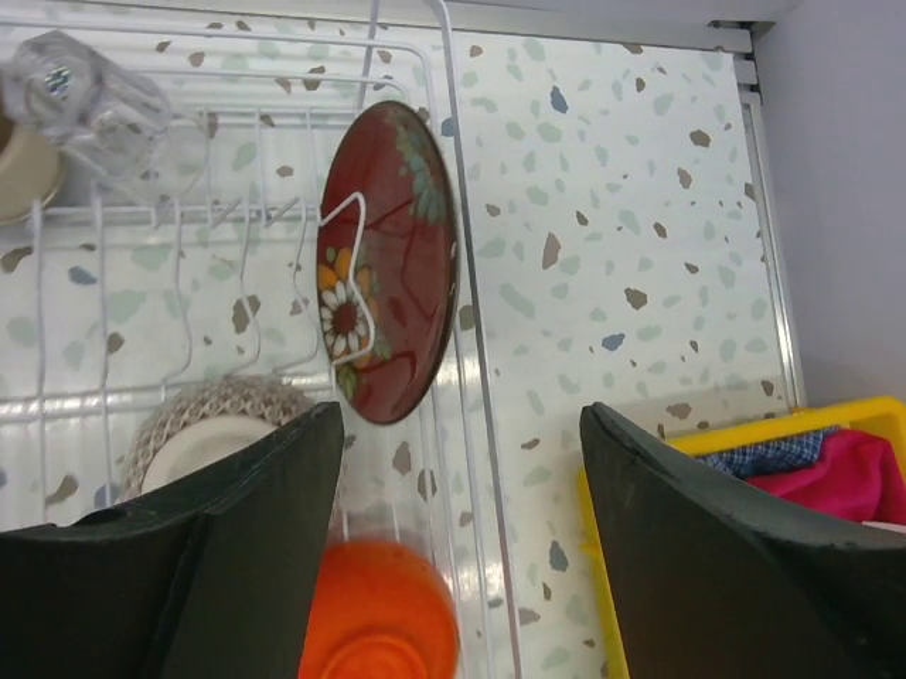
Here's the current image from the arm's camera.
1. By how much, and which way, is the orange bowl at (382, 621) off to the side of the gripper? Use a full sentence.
The side-to-side move that centers the gripper on the orange bowl at (382, 621) is 3.8 cm to the left.
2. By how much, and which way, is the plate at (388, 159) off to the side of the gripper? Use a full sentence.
The side-to-side move that centers the gripper on the plate at (388, 159) is 3.4 cm to the left.
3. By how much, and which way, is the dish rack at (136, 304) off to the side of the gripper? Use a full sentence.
The side-to-side move that centers the gripper on the dish rack at (136, 304) is 19.2 cm to the left.
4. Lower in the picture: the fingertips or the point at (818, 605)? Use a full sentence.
The point at (818, 605) is lower in the picture.
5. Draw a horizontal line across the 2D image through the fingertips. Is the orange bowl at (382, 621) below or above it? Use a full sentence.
The orange bowl at (382, 621) appears below the fingertips in the 2D image.
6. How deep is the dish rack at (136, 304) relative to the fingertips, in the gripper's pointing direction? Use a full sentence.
Along the tool axis, the dish rack at (136, 304) sits beyond the tool tip by 14.6 cm.
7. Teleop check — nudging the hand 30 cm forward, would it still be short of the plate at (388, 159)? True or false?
false
